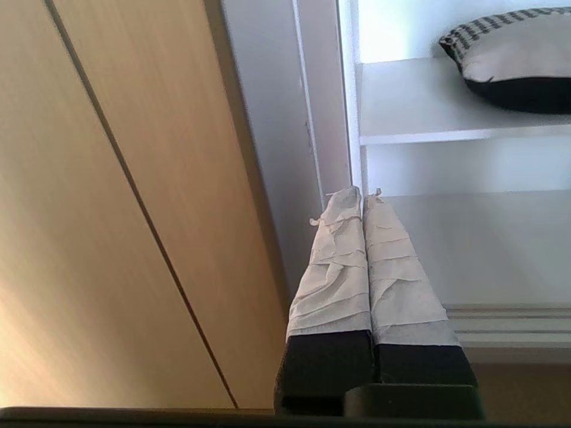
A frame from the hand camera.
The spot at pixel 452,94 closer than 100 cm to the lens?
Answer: yes
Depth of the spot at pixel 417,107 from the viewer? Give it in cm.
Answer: 73.0 cm
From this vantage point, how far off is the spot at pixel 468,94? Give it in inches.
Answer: 29.1 in
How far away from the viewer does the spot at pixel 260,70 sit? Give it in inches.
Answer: 20.1 in
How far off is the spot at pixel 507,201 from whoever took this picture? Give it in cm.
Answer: 108.4 cm
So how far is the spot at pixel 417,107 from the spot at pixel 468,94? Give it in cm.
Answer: 11.3 cm
